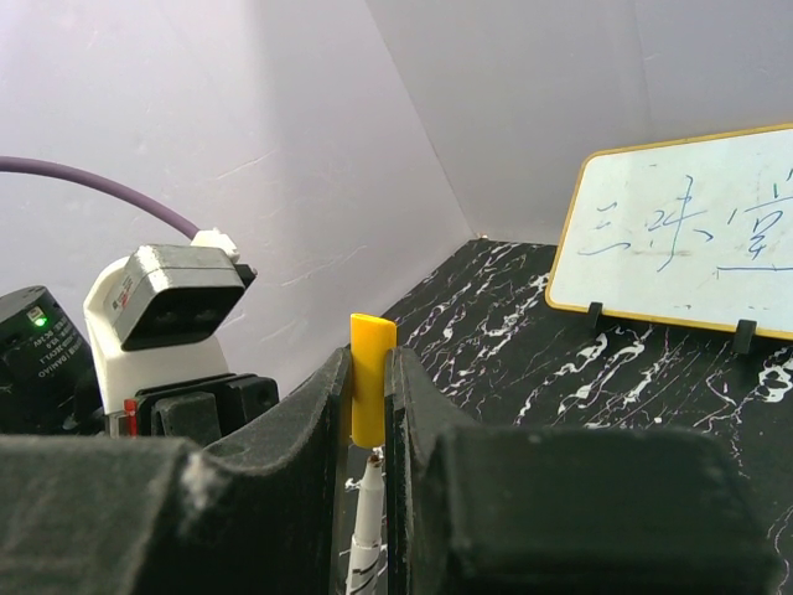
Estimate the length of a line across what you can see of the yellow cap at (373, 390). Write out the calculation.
Real size ≈ 4.1 cm
Edge pixels: (373, 316), (373, 446)
Size in the image = 446 - 316 = 130 px
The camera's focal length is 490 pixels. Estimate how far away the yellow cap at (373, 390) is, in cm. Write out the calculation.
Depth = focal length × real size / size in the image = 490 × 4.1 / 130 = 15.5 cm
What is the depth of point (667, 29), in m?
0.50
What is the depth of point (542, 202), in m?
0.78
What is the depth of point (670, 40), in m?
0.50
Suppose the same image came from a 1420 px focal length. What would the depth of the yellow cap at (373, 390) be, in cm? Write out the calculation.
Depth = focal length × real size / size in the image = 1420 × 4.1 / 130 = 44.8 cm
